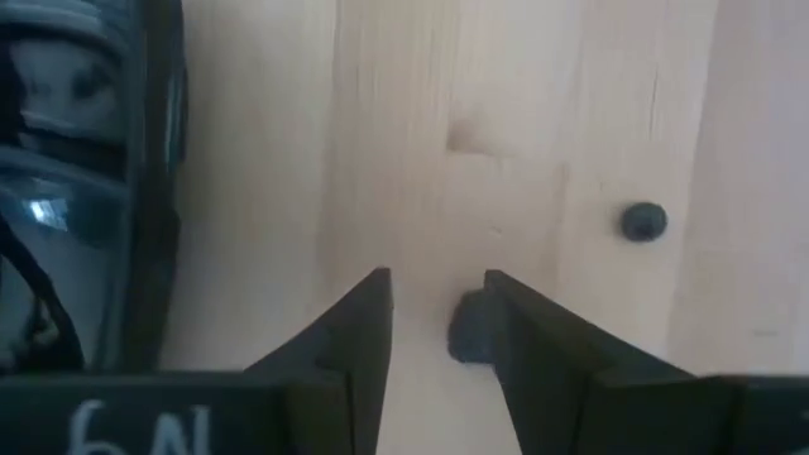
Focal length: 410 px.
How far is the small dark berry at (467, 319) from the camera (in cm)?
15.2
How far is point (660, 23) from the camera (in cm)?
14.8
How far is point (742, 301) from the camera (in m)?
0.154
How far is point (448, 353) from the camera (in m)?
0.163
